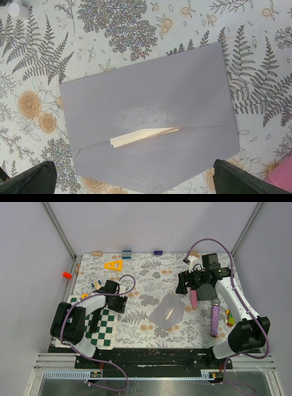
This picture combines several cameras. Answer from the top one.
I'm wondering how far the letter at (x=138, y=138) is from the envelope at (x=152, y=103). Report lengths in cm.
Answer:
4.8 cm
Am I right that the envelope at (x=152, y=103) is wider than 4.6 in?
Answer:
yes
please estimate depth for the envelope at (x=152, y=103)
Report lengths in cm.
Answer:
34.5 cm or so.
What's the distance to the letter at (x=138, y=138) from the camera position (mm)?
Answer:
The depth is 355 mm.
